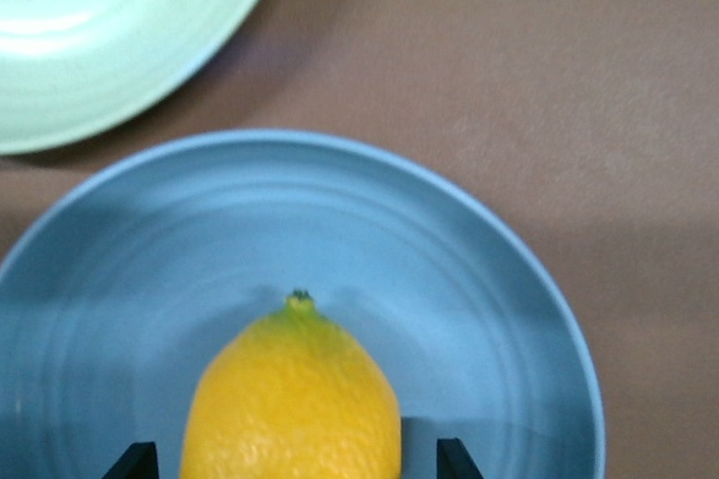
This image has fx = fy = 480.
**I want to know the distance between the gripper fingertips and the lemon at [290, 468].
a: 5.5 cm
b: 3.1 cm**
a: 5.5 cm

